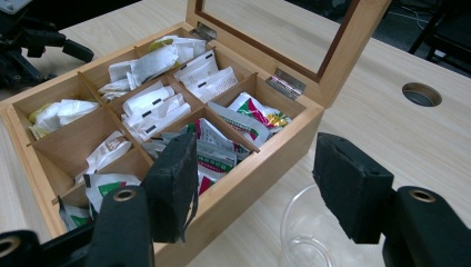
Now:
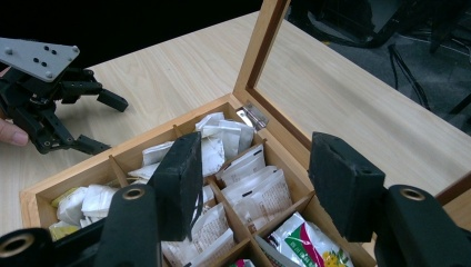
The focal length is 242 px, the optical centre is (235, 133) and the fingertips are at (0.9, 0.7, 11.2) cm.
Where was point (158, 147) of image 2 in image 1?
[122, 63]
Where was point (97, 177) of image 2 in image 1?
[68, 93]
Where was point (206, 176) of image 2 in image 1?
[163, 71]
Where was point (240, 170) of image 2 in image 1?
[196, 72]
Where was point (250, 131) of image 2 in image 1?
[203, 45]
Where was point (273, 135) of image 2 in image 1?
[222, 43]
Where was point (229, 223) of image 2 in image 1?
[186, 101]
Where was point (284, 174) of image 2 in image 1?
[233, 70]
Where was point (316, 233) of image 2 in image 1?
[261, 104]
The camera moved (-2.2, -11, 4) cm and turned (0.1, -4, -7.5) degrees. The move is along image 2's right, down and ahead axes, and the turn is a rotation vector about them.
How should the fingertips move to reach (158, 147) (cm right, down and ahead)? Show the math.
Match in image 1: (122, 63)
Lens distortion: small
Without the rotation = (122, 63) rotated by (-0.1, 4, 7.5) degrees = (152, 53)
Parallax in y = 53 − 147 = -94 px
Pixels from centre = 53 − 133 = -80 px
Depth = (focal length × move down − pixels from centre × move ahead) / parallax = (242 × (-11) − (-80) × 4) / (-94) = (-2662 − (-320)) / (-94) = -2342 / (-94) = 24.9 cm
Right of the camera = (x − centre x) × depth / focal length = (158 − 235) × 24.9 / 242 = -7.9 cm
Down from the camera = (y − centre y) × depth / focal length = (147 − 133) × 24.9 / 242 = 1.4 cm
From the fingertips = (right, down, depth) − fingertips = (-7.9, 1.4, 24.9) − (0.9, 0.7, 11.2) = (-8.8, 0.7, 13.7) cm
Is that point where the fingertips would close? no
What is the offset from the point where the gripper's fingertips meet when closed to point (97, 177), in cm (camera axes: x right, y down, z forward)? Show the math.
Match in image 1: (68, 93)
Lens distortion: small
Without the rotation = (68, 93) rotated by (-0.1, 4, 7.5) degrees = (98, 76)
Parallax in y = 76 − 177 = -101 px
Pixels from centre = 76 − 133 = -57 px
Depth = (focal length × move down − pixels from centre × move ahead) / parallax = (242 × (-11) − (-57) × 4) / (-101) = (-2662 − (-228)) / (-101) = -2434 / (-101) = 24.1 cm
Right of the camera = (x − centre x) × depth / focal length = (97 − 235) × 24.1 / 242 = -13.7 cm
Down from the camera = (y − centre y) × depth / focal length = (177 − 133) × 24.1 / 242 = 4.4 cm
From the fingertips = (right, down, depth) − fingertips = (-13.7, 4.4, 24.1) − (0.9, 0.7, 11.2) = (-14.6, 3.7, 12.9) cm
Is that point where the fingertips would close? no
